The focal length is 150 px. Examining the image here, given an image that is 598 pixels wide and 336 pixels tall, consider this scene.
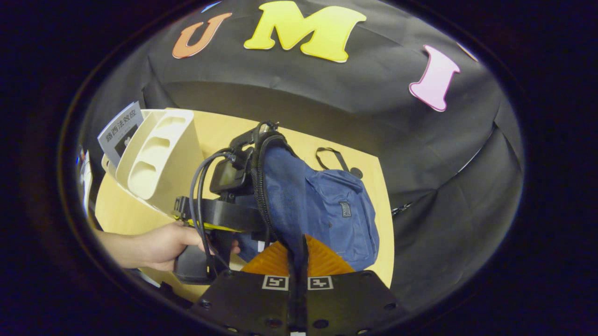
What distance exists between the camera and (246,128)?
462 millimetres

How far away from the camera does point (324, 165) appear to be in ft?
1.470

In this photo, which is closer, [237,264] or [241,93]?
[237,264]

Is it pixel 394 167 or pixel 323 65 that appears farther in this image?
pixel 394 167

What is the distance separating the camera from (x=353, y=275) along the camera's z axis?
0.065m

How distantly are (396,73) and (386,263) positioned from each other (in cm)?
58.5

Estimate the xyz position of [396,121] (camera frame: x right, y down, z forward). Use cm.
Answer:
(30.4, -18.2, 38.1)

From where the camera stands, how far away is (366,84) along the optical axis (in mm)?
321

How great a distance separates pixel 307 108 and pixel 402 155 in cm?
40.4

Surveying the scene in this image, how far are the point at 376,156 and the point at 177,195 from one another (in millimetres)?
648

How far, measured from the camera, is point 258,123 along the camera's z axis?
1.601 feet

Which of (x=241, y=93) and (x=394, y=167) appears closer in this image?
(x=241, y=93)

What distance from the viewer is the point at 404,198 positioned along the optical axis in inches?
24.34

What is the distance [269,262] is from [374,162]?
0.549 meters

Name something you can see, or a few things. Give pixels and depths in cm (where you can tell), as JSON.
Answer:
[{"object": "tabletop", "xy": [355, 163], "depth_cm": 49.0}, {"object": "black cloth wall", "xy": [327, 93], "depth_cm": 37.0}, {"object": "cream bookshelf", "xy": [159, 158]}]

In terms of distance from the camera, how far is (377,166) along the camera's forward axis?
0.515 metres

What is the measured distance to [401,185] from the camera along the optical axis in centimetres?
56.4

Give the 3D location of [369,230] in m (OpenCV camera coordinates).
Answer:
(0.160, 0.154, 0.296)
